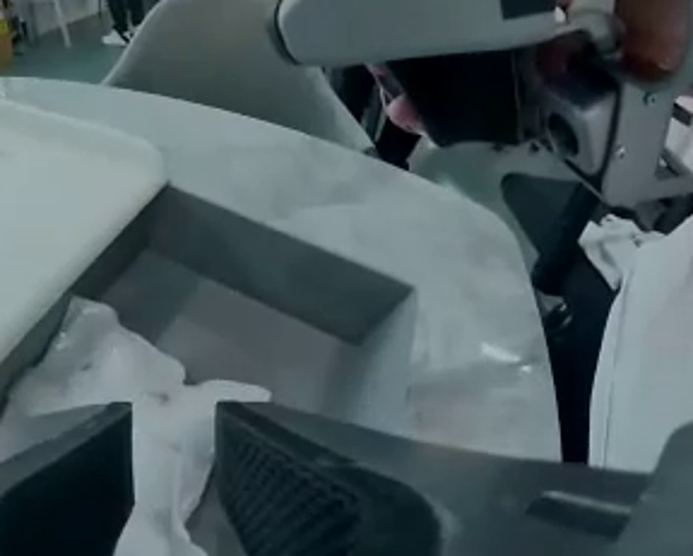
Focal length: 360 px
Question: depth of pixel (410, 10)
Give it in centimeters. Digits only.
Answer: 8.6

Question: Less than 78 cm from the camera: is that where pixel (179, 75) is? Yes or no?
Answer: Yes

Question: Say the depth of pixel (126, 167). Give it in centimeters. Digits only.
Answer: 13.5

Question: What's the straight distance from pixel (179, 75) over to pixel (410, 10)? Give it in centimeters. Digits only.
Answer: 57.7

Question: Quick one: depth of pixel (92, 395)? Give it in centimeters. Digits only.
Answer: 11.3

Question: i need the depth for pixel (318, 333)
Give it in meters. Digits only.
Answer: 0.194

